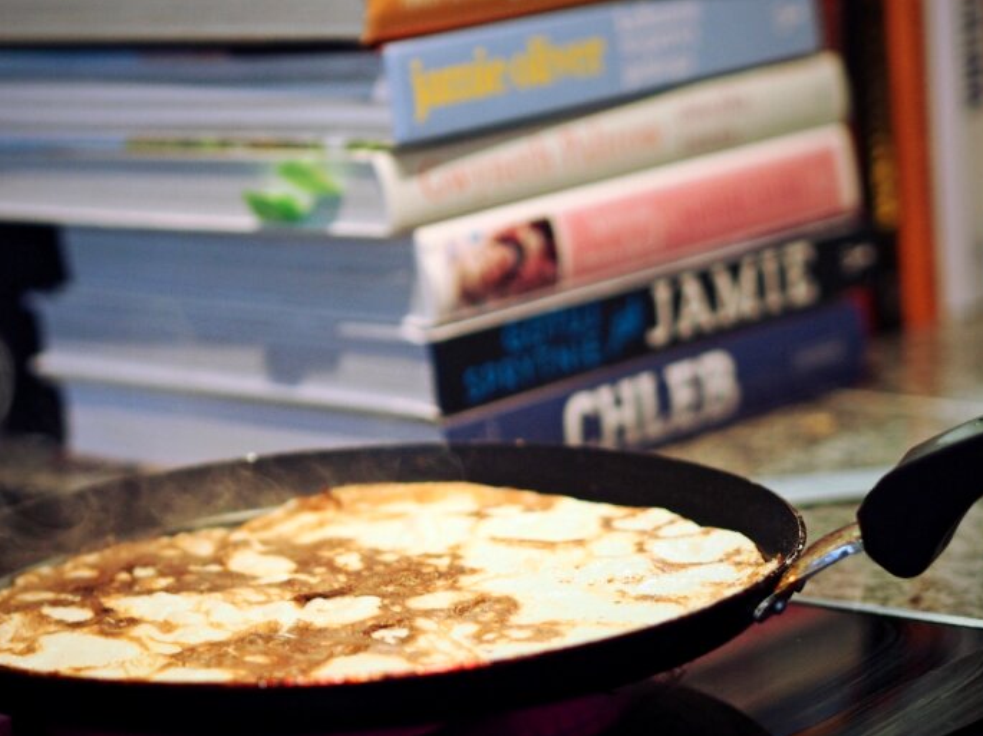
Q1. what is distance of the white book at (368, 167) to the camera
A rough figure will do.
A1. 90cm

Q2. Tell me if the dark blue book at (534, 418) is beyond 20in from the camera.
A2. Yes

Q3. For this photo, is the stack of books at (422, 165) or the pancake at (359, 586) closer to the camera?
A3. The pancake

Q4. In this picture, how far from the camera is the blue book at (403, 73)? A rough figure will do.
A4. 89cm

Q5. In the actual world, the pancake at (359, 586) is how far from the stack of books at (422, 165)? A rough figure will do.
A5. 19cm

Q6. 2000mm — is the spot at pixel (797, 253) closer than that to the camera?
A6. Yes

